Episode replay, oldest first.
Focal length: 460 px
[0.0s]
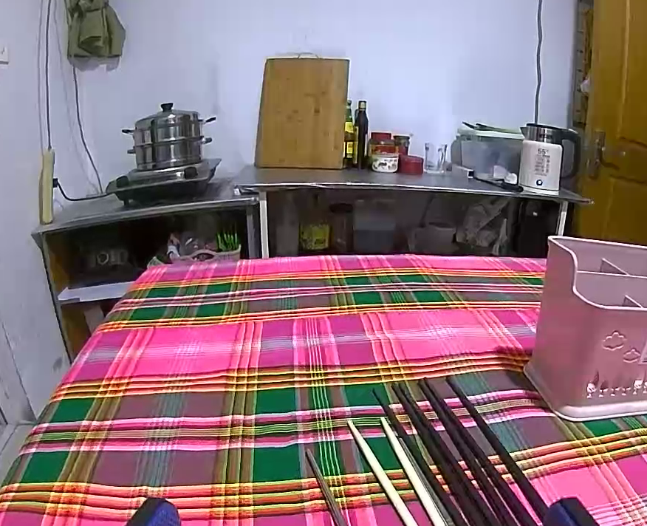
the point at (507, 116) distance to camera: 176.1 cm
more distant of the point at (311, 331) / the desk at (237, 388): The point at (311, 331)
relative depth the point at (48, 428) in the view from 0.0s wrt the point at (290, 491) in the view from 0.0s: 5.8 cm
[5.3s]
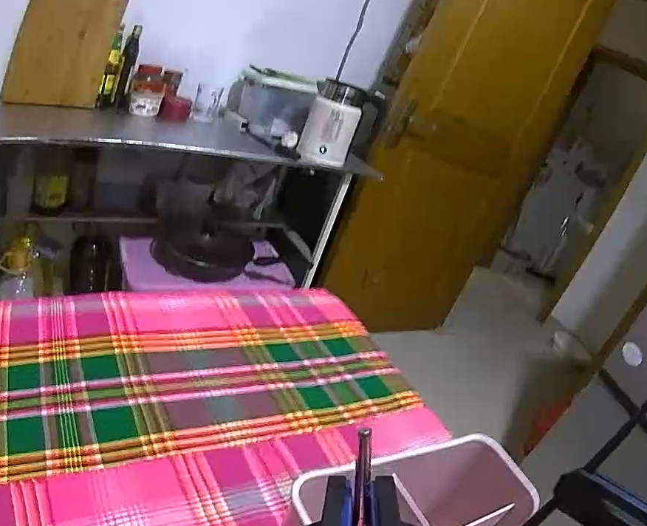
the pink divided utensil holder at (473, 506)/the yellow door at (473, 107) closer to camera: The pink divided utensil holder
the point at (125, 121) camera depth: 114.8 cm
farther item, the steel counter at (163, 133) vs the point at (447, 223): The point at (447, 223)
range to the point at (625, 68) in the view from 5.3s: 254.1 cm
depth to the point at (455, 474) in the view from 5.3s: 26.6 cm
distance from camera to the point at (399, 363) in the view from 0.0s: 43.1 cm
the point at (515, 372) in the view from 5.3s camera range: 213.4 cm
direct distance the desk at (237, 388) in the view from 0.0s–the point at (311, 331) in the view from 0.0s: 12.8 cm
